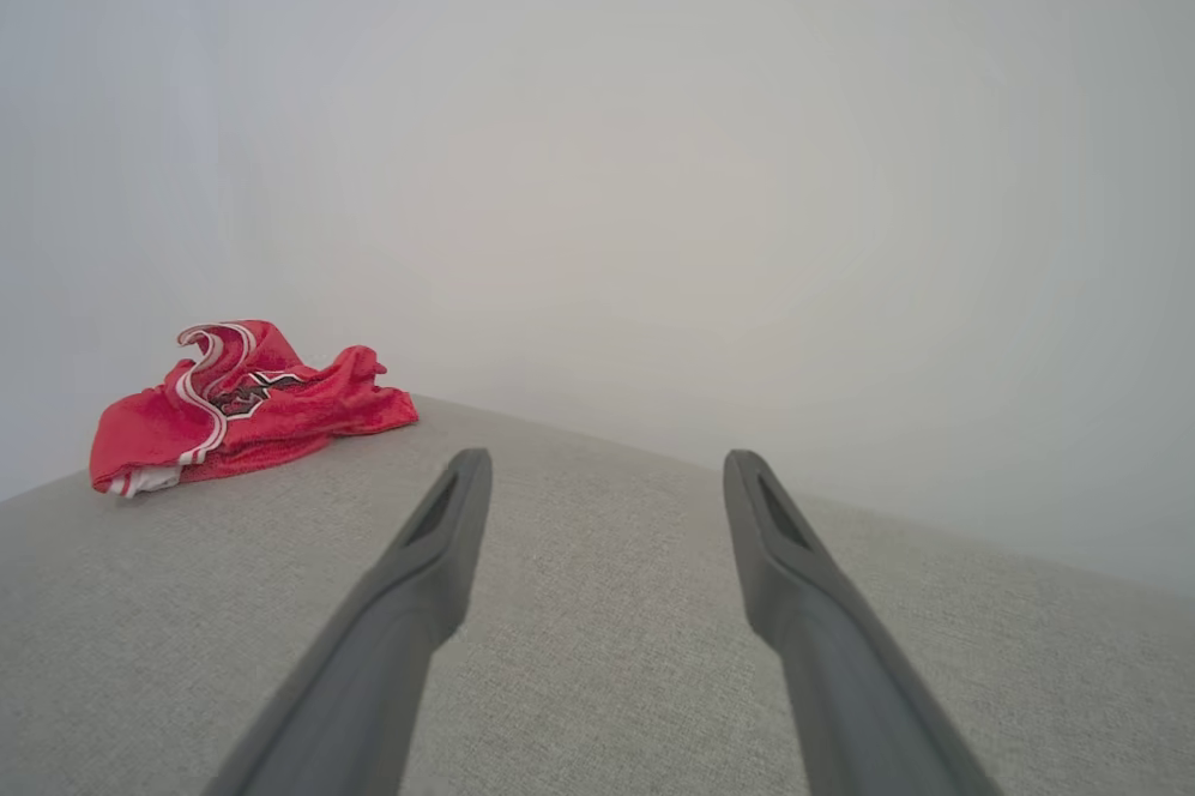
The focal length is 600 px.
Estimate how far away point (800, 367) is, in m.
0.593
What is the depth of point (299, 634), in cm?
29.9
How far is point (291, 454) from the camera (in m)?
0.472
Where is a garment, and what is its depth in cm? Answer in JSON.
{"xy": [247, 410], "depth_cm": 46.6}
